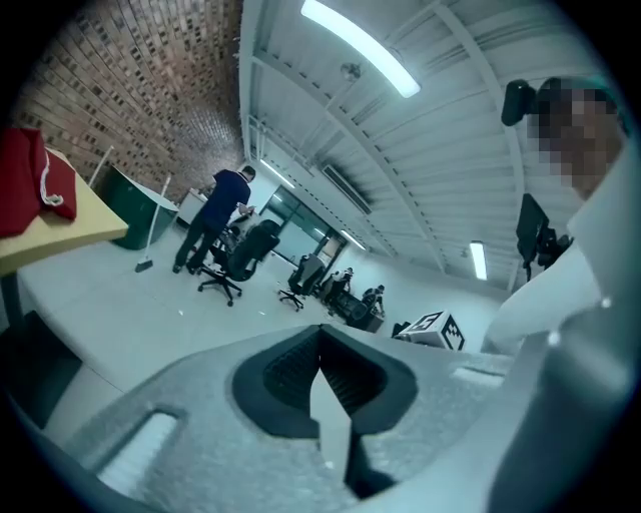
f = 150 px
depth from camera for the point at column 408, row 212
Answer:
2.47 m.
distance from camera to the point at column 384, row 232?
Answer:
4.15 m.
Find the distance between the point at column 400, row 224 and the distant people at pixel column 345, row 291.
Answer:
2.71 m.
